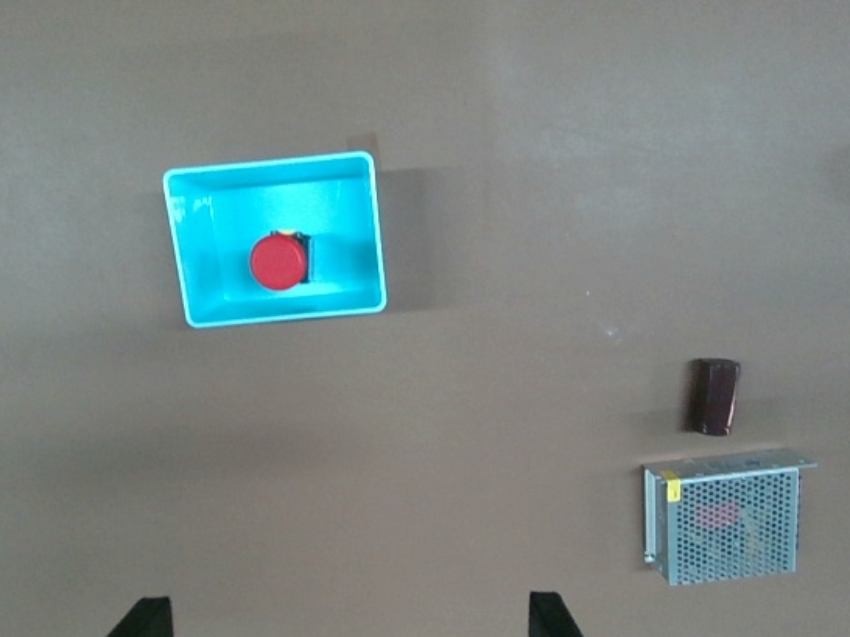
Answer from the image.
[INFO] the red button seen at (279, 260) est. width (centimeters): 3.7
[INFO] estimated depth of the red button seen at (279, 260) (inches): 16.2
